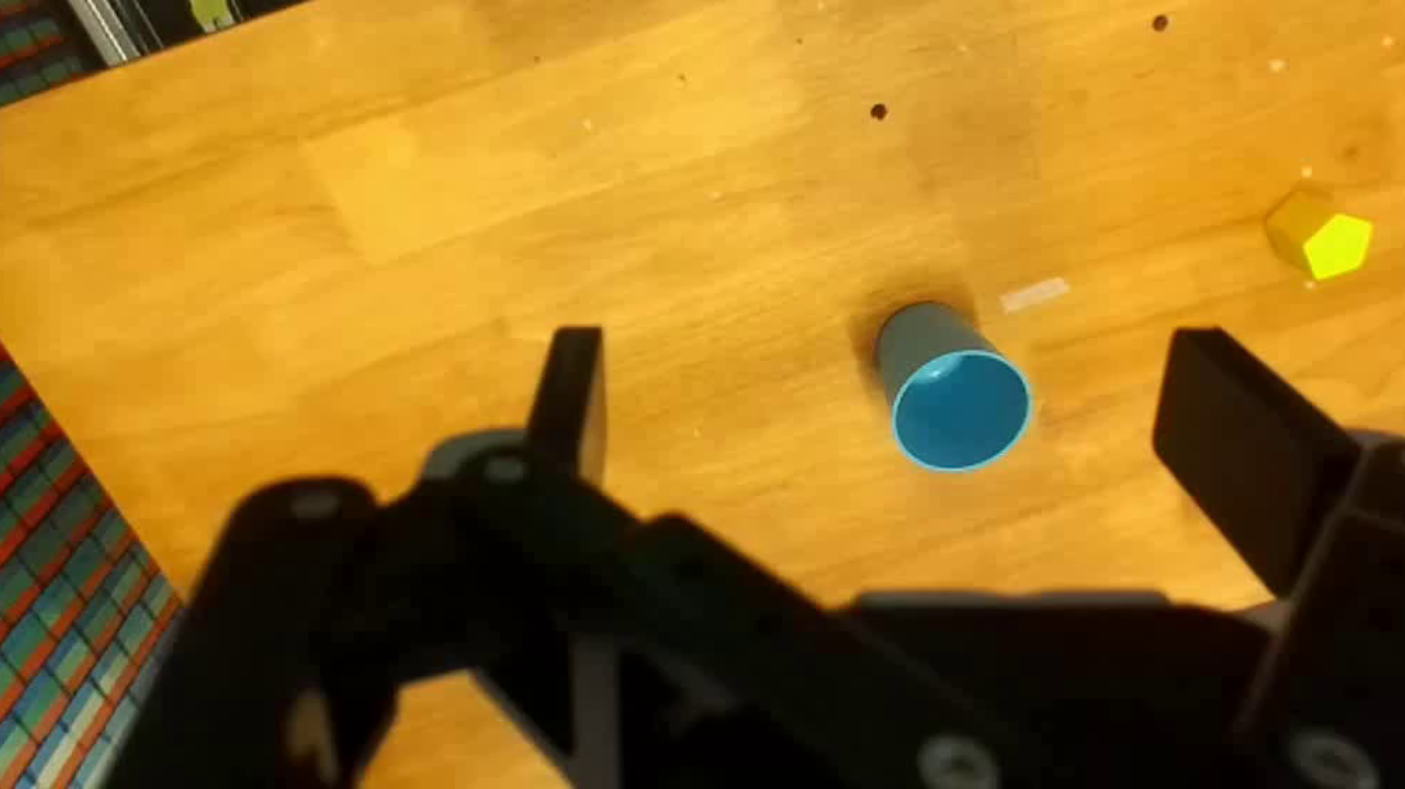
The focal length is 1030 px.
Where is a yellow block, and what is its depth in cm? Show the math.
Location: (1333, 244)
Opposite edges: (1296, 268), (1337, 206)
Span in the image = sqrt((1337 - 1296)**2 + (268 - 206)**2) = 74 px
Real span ~ 4.4 cm
Depth = focal length * real span / span in the image = 1030 * 4.4 / 74 = 61.2 cm
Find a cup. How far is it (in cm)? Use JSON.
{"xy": [960, 410], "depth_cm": 64.2}
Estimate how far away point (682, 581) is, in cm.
8.9
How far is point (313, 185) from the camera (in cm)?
58.0
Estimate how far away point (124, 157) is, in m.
0.566
